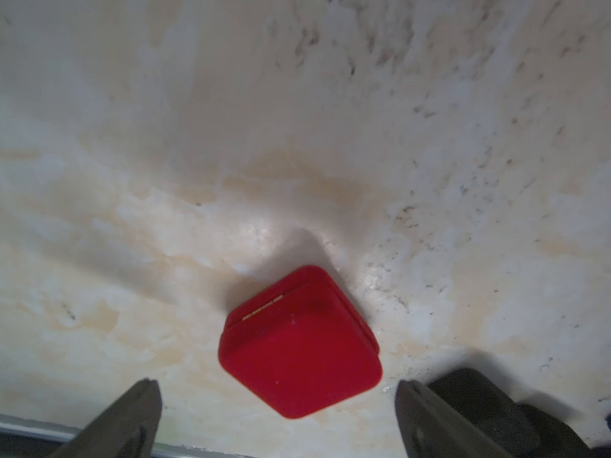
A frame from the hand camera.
Move the jaws to point at the loose red box at pixel column 299, row 344: how far each way? I need it in centimeters. A rough figure will do. Leave out the unit. Positive means left and down.
Answer: (-1, -1)
remaining fingertip advance to the loose red box at pixel column 299, row 344? I need it in centimeters. A rough figure will do. Leave out the unit.
Answer: 1
